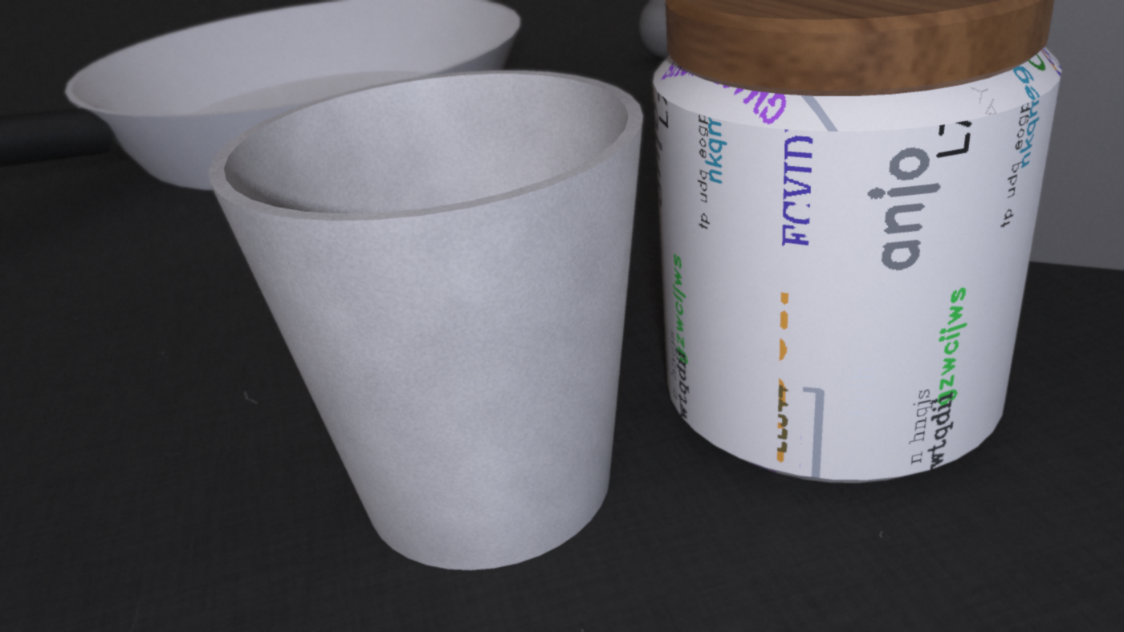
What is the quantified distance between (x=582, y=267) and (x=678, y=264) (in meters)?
0.052

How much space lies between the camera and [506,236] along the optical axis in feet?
0.538

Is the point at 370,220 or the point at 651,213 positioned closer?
the point at 370,220

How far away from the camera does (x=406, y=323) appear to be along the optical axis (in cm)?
17.1

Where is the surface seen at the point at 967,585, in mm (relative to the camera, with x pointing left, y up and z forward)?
(-86, -57, 198)

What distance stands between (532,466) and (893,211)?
0.091 metres

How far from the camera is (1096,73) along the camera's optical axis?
28.1cm

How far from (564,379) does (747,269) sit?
4.8 centimetres

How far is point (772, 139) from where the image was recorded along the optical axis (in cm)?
18.7

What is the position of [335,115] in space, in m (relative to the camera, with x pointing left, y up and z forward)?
(0.055, 0.049, 0.226)

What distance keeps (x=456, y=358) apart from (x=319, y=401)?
0.042 m

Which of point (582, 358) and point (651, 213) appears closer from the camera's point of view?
point (582, 358)

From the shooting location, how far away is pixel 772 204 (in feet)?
0.635

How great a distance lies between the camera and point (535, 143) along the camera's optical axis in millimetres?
233

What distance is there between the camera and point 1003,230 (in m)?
0.197

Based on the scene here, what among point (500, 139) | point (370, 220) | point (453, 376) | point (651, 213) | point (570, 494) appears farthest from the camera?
point (651, 213)

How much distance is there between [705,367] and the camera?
0.752 feet
